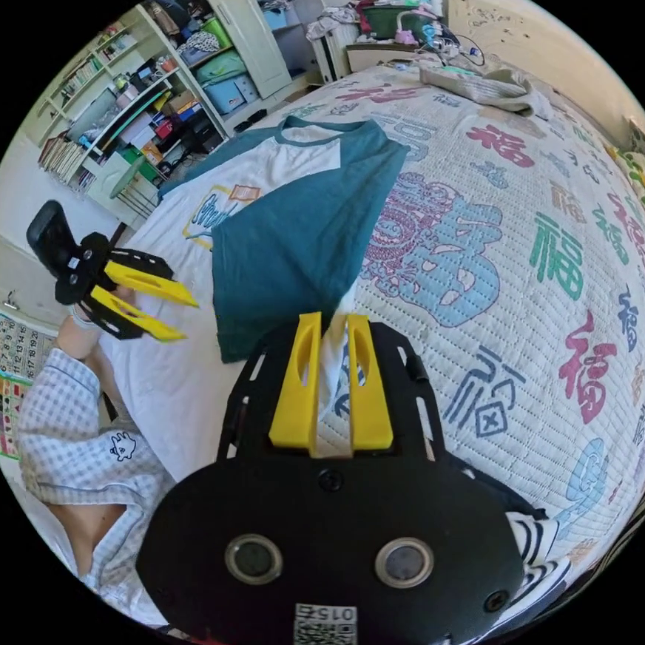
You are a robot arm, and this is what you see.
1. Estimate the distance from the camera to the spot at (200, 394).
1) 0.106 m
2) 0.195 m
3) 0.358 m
2
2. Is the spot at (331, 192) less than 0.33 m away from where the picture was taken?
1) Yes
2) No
1
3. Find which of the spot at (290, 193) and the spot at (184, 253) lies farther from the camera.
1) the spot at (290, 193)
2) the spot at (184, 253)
2
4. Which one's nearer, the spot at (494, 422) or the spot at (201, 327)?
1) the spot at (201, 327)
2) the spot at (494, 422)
2
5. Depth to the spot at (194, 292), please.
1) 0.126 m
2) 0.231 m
2
